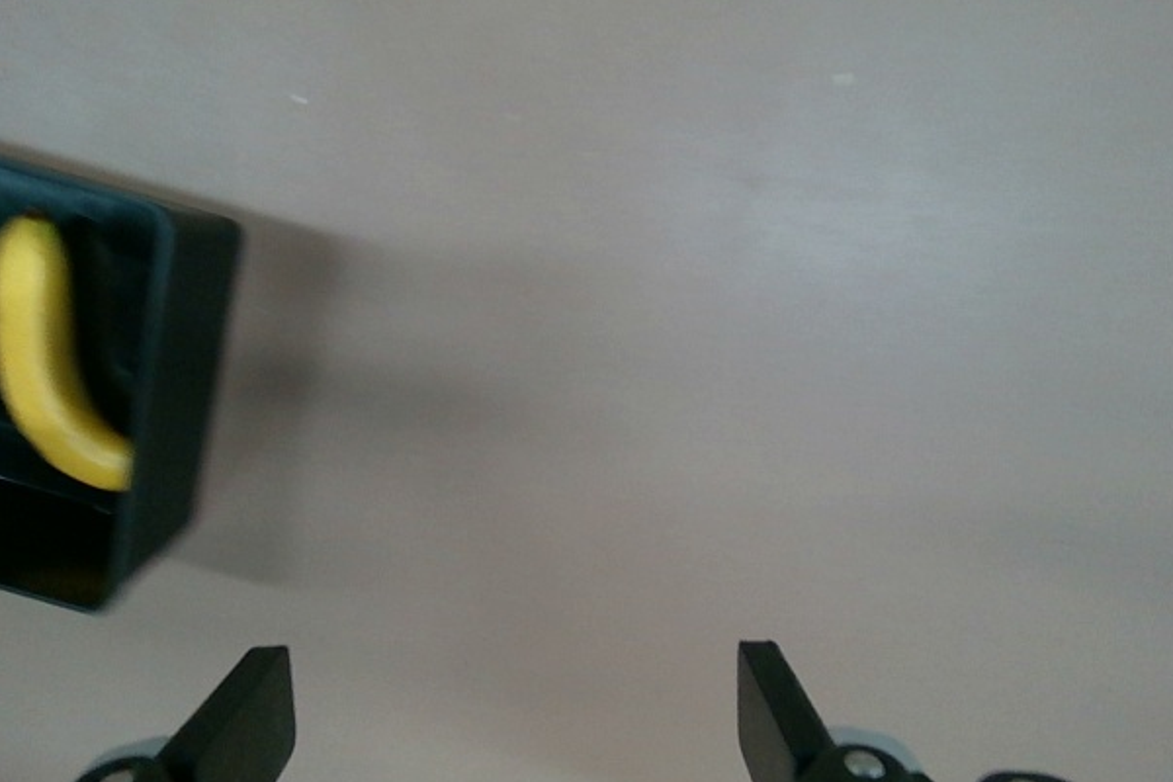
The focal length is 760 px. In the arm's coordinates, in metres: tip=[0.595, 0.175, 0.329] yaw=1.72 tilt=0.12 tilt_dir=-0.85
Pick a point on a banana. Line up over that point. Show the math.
Banana: pixel (34, 348)
Spot straight below the gripper: (594, 384)
Gap right in the picture: about -0.346 m
Gap up in the picture: about 0.029 m
Picture right, in the arm's axes = (cos(yaw), sin(yaw)) = (cos(1.72), sin(1.72)) = (-0.149, 0.989)
Picture up, in the arm's axes = (-sin(yaw), cos(yaw)) = (-0.989, -0.149)
Move = gap right * picture right + gap up * picture up = -0.346 * (-0.149, 0.989) + 0.029 * (-0.989, -0.149) = (0.023, -0.347) m
New position = tip + move = (0.595, 0.175) + (0.023, -0.347) = (0.618, -0.172) m
Distance to move = sqrt(0.023^2 + (-0.347)^2) = 0.348 m
Lined up before moving (within 0.02 m)? 0.348 >= 0.02, so no
